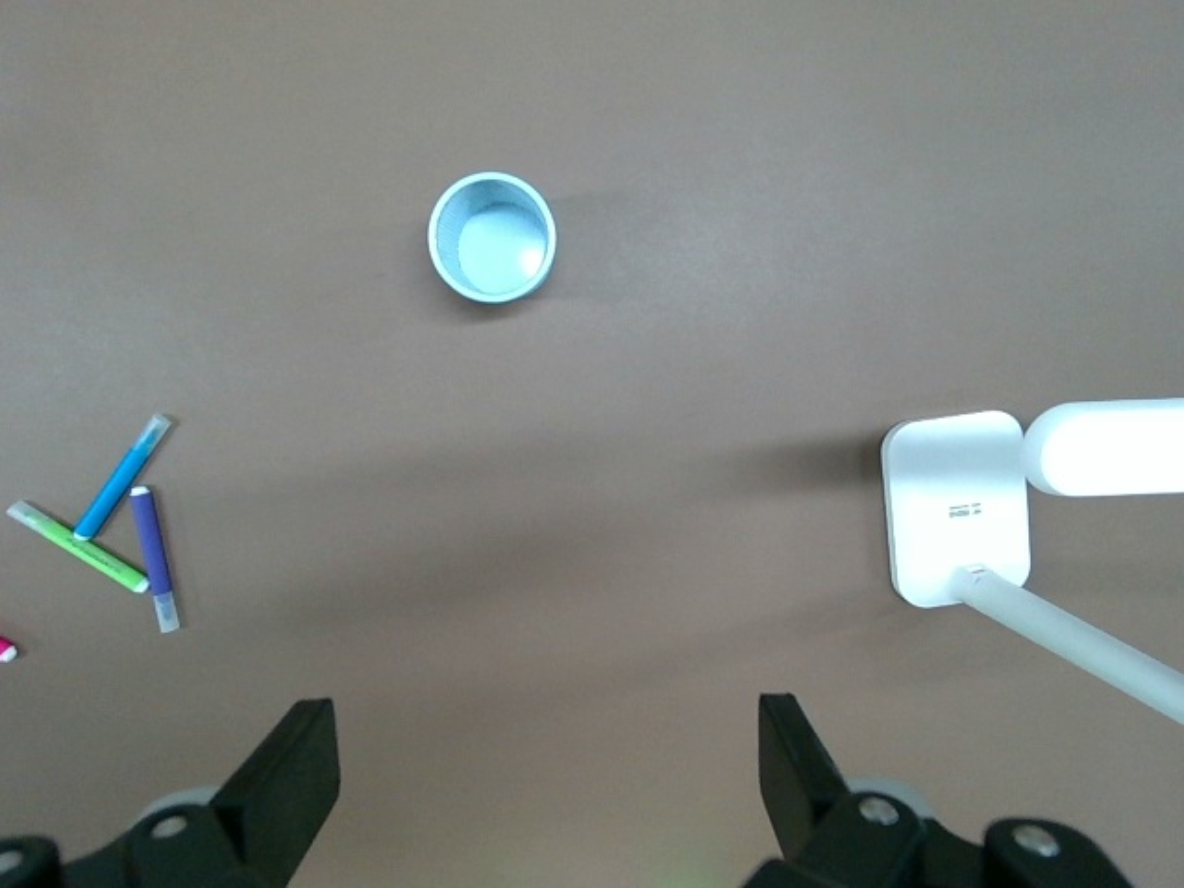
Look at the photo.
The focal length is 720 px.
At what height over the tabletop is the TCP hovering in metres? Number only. 0.468
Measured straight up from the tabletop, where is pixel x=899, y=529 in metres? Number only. 0.017
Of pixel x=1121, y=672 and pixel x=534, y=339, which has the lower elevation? pixel x=534, y=339
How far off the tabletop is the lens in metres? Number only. 0.622
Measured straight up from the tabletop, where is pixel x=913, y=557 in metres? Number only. 0.017
